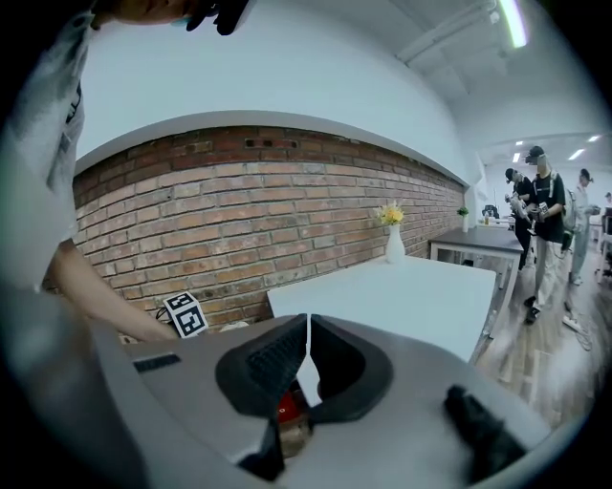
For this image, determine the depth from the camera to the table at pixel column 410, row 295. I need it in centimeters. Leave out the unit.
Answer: 40.3
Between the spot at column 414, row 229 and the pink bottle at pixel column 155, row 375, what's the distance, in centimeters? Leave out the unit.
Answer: No pink bottle in view.
